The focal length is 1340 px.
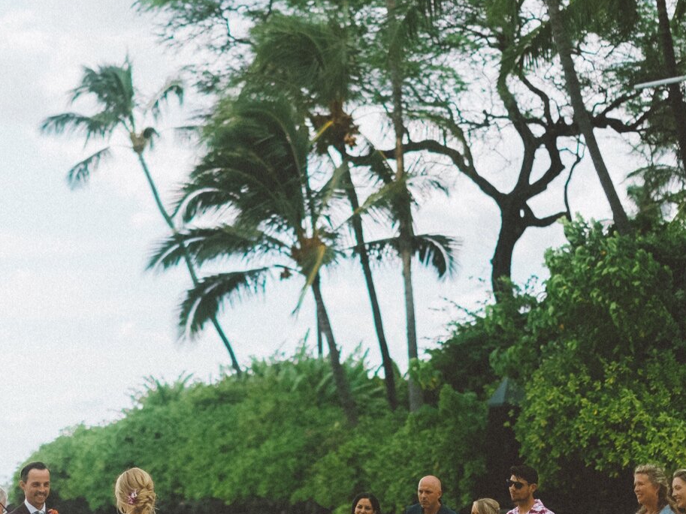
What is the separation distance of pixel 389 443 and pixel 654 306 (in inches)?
215

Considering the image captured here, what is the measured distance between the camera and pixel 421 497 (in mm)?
9892

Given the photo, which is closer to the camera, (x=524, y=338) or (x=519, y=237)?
(x=524, y=338)

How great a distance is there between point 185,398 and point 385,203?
8.26m

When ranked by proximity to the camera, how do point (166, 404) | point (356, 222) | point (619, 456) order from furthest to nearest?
point (166, 404)
point (356, 222)
point (619, 456)

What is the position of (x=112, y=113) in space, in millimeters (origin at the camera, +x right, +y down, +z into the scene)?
(-6274, -3901, 36223)

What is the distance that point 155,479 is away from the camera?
99.8 feet

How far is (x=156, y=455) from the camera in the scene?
29.9 metres

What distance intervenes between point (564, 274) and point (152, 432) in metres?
14.2

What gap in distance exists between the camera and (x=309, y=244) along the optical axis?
86.5 feet

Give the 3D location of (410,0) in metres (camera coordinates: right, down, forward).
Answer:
(1.19, -4.53, 23.75)

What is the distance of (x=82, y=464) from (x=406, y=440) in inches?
484

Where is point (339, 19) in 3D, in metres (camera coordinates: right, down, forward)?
(-0.09, -5.48, 31.00)

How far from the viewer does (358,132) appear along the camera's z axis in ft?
91.9

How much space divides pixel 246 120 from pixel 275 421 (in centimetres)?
617

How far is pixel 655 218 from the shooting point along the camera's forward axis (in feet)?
75.0

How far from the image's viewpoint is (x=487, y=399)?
21.6 meters

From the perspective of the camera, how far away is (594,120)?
28488 mm

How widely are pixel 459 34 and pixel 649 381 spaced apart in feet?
42.8

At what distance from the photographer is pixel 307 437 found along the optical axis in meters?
25.9

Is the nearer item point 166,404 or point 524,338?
point 524,338

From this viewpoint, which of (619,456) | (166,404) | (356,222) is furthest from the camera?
(166,404)

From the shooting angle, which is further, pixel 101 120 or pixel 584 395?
pixel 101 120
